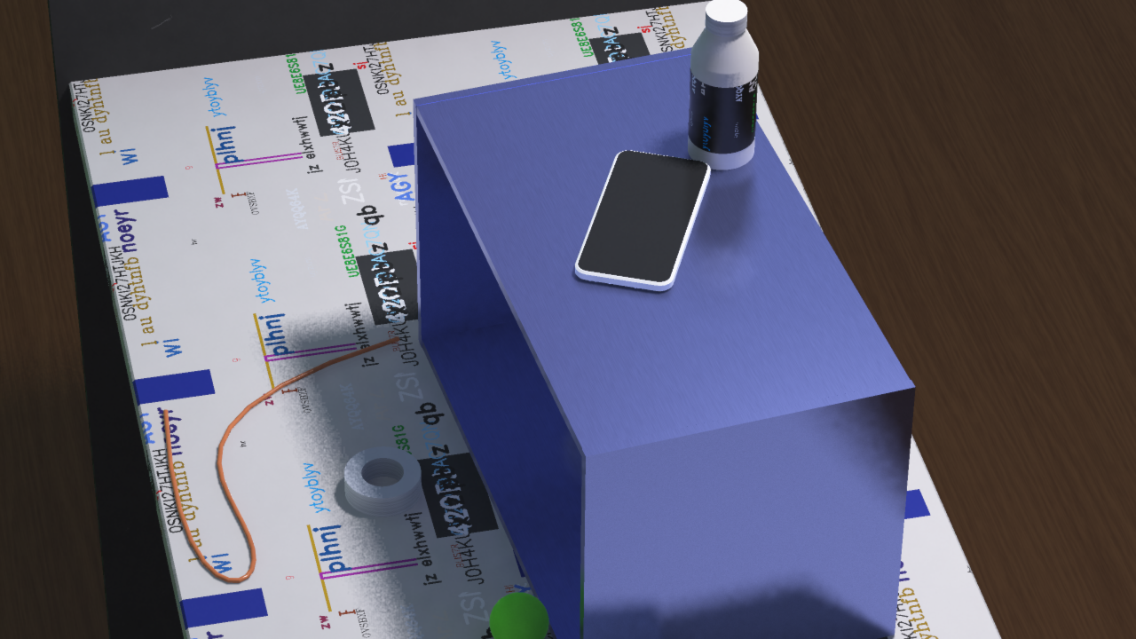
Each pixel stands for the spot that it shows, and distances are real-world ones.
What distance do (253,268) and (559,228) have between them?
1.375 ft

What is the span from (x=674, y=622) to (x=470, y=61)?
76.8 cm

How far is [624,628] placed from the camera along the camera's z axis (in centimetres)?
274.4

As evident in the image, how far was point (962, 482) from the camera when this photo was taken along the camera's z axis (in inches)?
159.14

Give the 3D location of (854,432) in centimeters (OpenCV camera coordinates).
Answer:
(19.7, 7.8, 269.2)

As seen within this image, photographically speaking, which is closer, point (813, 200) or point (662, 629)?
point (662, 629)

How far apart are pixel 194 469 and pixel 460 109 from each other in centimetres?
34.1

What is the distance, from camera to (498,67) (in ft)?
11.03

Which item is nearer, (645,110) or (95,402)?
(645,110)

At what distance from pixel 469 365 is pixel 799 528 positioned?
410 millimetres

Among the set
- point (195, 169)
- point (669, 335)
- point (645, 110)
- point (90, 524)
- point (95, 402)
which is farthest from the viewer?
point (90, 524)

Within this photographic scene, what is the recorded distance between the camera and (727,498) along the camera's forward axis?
2.69 metres

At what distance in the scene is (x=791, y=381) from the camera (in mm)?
2688

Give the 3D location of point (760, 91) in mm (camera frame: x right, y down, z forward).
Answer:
(164, -194, 3338)

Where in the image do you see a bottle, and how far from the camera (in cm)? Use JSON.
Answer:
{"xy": [723, 89], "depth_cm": 282.0}

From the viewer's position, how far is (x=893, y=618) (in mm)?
2825

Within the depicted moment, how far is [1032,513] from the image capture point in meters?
4.01

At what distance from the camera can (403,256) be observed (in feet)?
10.38
